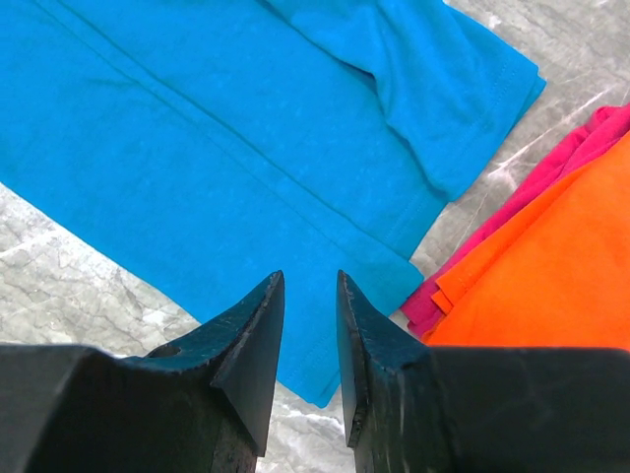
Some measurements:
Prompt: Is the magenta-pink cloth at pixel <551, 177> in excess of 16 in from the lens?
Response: No.

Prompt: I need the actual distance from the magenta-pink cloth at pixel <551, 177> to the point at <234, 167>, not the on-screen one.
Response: 7.6 in.

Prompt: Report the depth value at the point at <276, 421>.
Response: 9.5 in.

